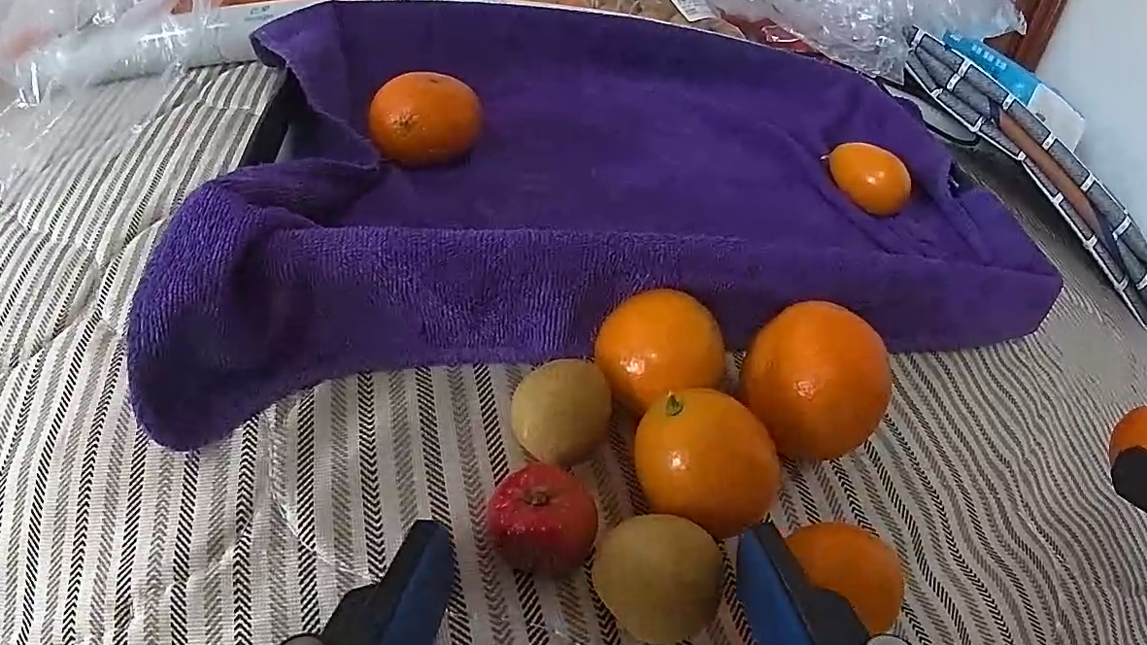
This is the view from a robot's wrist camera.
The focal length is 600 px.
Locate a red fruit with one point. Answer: (544, 516)
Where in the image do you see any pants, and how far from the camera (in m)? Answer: I don't see any pants in this image.
